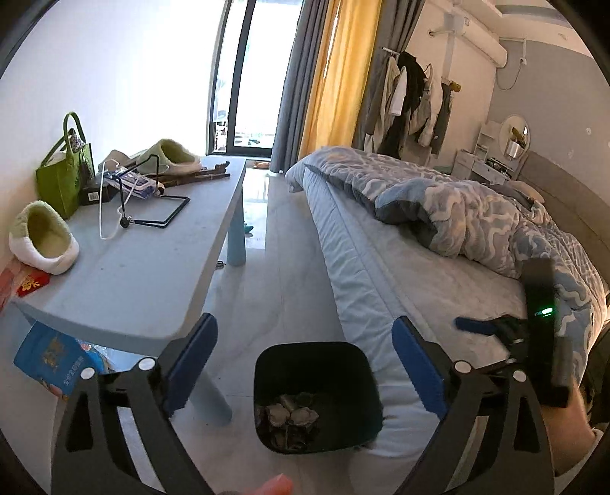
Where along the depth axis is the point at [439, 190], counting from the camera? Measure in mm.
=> 429 millimetres
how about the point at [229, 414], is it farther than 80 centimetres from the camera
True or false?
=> False
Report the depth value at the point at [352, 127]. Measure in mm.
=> 1834 millimetres
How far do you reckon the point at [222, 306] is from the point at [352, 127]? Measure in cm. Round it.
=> 181 centimetres
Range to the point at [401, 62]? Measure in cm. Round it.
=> 135 centimetres
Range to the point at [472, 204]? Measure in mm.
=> 476 millimetres
